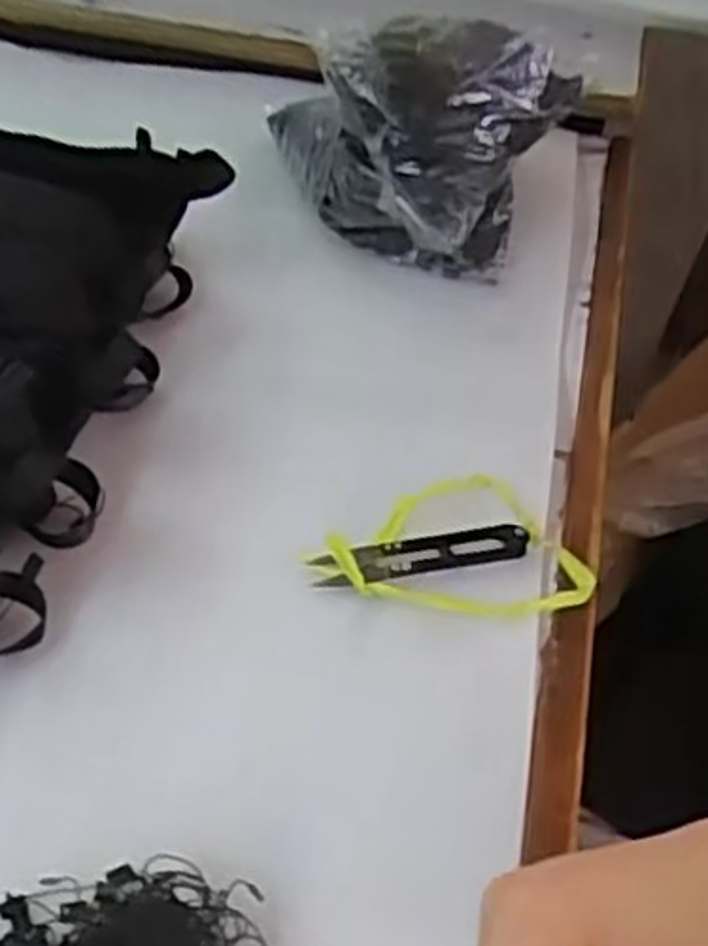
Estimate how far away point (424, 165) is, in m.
0.654
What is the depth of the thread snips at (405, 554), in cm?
55.8
